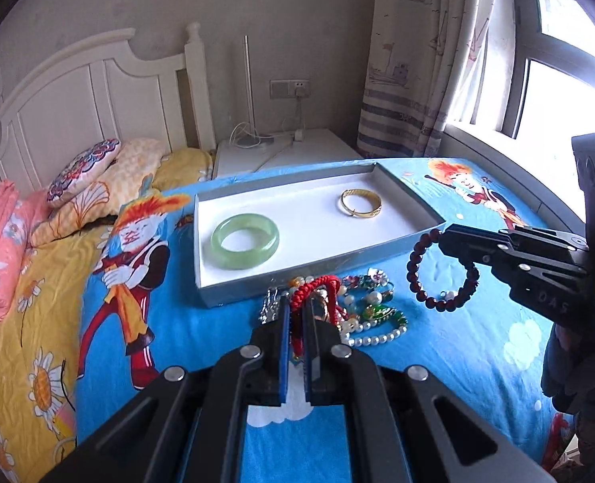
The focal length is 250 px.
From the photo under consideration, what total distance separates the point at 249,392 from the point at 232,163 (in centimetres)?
81.7

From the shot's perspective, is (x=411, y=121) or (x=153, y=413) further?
(x=411, y=121)

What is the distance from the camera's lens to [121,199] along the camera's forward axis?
59.2 centimetres

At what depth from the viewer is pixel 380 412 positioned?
5.0cm

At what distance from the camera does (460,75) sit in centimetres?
43.6

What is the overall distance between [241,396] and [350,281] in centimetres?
18.9

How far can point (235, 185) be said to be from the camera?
32.9 centimetres

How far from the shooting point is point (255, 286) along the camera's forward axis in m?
0.218

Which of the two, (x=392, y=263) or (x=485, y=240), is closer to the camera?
(x=485, y=240)

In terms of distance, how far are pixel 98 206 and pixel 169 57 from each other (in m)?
0.626

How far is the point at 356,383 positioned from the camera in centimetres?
6.2

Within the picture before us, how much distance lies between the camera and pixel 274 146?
0.887m

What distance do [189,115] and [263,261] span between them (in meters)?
0.917

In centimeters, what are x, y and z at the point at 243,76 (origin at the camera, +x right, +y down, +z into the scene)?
(-22.3, -68.3, 83.7)

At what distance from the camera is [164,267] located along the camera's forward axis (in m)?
0.258

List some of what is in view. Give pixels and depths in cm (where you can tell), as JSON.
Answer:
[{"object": "red cord bracelet", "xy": [317, 286]}, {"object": "green jade bangle", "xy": [245, 241]}, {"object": "shallow grey box", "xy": [310, 230], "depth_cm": 29.8}, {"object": "gold bangle", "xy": [361, 203]}, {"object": "dark red bead bracelet", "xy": [441, 275]}]

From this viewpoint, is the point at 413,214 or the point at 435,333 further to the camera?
the point at 413,214

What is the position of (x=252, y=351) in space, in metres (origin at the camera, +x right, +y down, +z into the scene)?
(-0.016, 0.038, 0.078)
